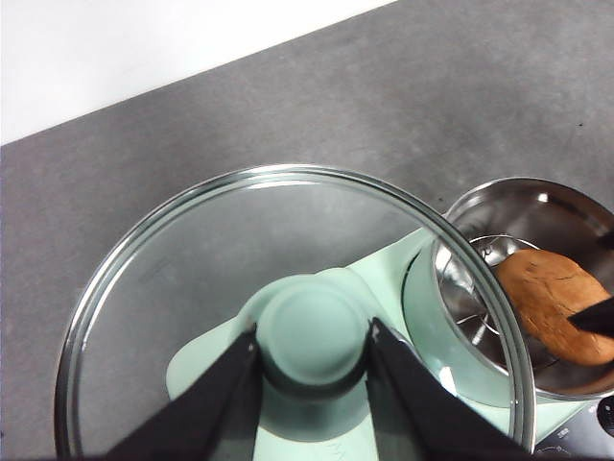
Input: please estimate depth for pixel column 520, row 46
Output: 590 millimeters
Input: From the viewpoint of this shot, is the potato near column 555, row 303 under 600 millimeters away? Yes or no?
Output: yes
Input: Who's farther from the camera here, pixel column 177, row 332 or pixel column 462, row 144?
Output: pixel column 462, row 144
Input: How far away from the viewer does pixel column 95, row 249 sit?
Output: 434 millimeters
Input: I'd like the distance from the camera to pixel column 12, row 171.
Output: 464 millimeters
